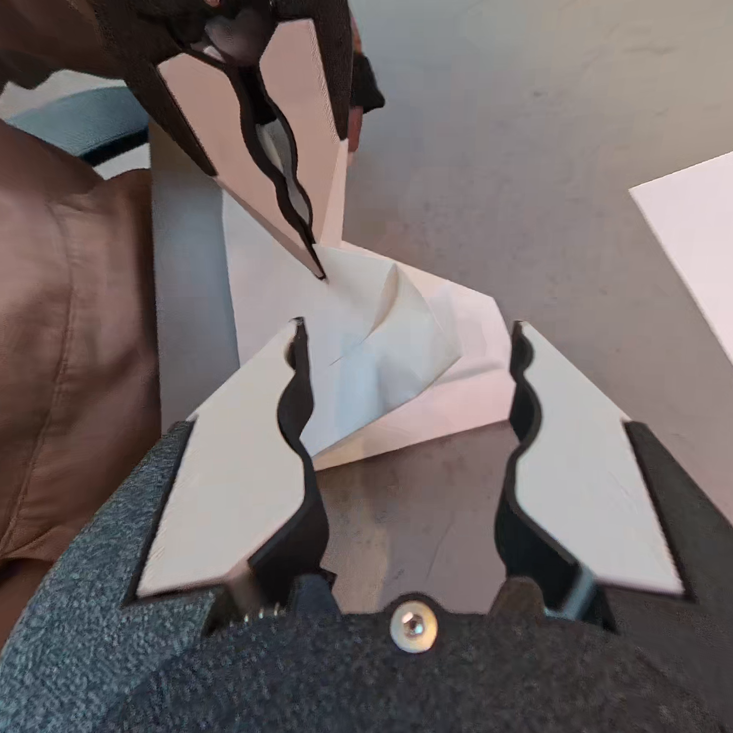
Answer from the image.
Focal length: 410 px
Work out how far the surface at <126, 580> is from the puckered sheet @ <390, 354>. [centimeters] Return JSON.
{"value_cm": 13.1}
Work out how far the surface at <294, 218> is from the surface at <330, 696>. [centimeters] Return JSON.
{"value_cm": 19.2}
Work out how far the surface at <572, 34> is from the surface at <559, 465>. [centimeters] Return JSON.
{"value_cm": 29.8}
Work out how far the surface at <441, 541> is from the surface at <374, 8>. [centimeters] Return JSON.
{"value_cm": 35.9}
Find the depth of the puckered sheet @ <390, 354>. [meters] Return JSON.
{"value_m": 0.182}
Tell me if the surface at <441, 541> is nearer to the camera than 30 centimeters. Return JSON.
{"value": true}
